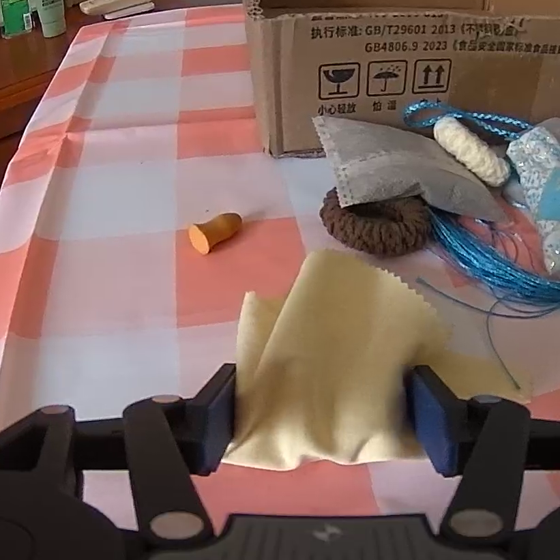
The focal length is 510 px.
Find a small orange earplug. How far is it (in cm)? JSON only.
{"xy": [209, 232], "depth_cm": 20.4}
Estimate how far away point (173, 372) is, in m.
0.17
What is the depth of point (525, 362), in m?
0.17
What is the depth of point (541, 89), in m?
0.26
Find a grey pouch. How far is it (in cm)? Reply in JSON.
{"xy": [379, 161], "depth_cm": 21.3}
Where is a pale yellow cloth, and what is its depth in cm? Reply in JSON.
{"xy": [322, 356], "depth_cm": 13.2}
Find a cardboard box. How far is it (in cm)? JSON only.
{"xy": [360, 33], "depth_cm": 21.7}
